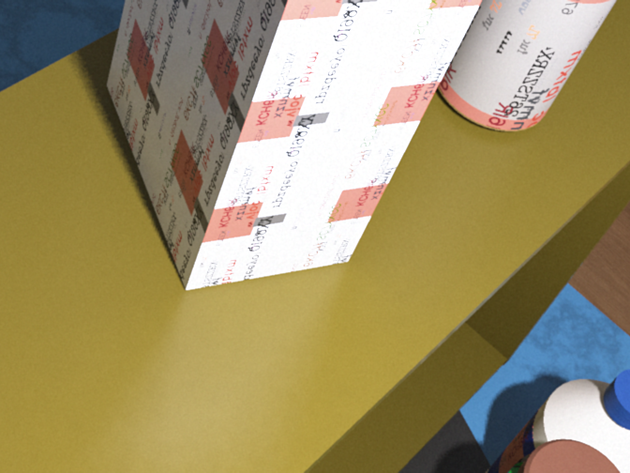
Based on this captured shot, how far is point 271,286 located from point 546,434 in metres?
0.282

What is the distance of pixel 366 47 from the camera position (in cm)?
36.5

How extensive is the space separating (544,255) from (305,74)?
16.61 inches

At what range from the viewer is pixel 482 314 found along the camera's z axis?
821 mm

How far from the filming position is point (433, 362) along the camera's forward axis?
2.653ft

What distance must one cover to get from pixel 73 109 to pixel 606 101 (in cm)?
23.9

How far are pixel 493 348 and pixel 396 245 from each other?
1.199 ft

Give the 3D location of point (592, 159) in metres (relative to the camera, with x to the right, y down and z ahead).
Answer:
(0.119, -0.033, 0.541)

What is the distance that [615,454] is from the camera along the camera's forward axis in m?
0.664

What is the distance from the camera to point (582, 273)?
2.093 m

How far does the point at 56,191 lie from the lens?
45.2cm

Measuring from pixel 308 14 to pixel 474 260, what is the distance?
0.565 ft

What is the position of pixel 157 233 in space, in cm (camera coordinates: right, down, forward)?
(-5.6, -0.1, 45.3)

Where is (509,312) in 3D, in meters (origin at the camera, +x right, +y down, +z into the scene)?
(0.124, 0.049, 0.803)

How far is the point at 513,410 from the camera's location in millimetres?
813

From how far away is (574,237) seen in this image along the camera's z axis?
0.735 metres

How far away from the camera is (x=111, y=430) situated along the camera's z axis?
40.2 cm

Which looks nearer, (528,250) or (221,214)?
(221,214)

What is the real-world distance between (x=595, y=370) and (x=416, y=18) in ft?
1.763
